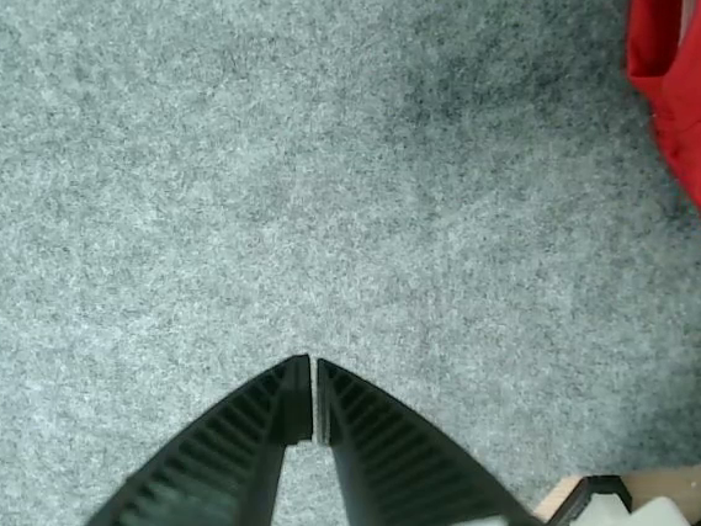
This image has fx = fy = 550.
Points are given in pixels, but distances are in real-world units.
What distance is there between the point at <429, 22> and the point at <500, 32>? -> Roughly 0.9 inches.
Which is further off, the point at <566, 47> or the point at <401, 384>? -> The point at <401, 384>.
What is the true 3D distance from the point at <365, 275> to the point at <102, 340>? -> Roughly 4.5 inches.
